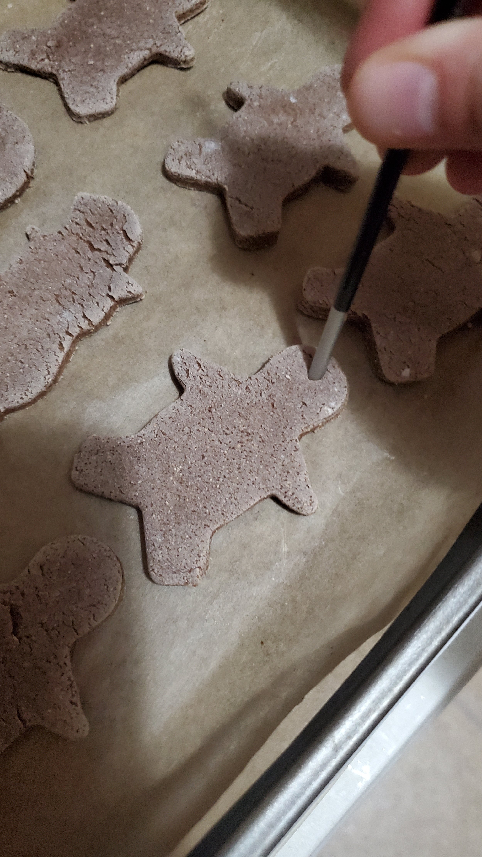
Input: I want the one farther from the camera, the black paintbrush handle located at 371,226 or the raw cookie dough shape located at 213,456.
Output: the raw cookie dough shape
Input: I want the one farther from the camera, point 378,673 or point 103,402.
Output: point 103,402
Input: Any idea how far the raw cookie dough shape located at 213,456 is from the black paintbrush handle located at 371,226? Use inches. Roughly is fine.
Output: 3 in
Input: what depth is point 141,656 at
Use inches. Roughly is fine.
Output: 8 in
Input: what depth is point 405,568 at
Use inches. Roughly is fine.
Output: 9 in
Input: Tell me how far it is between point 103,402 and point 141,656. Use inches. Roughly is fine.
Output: 3 in
